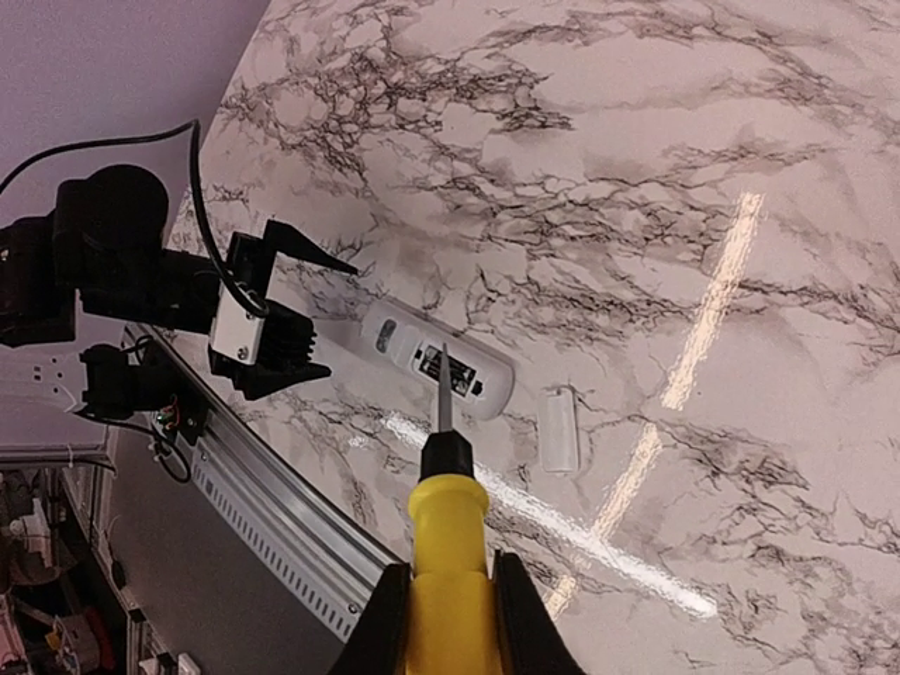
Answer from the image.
the small white cover len (mm): 60
the small white cover_width (mm): 29
distance the small white cover at (560, 428) to the yellow-handled screwdriver at (447, 521) (mm): 250
the yellow-handled screwdriver camera distance (mm): 94
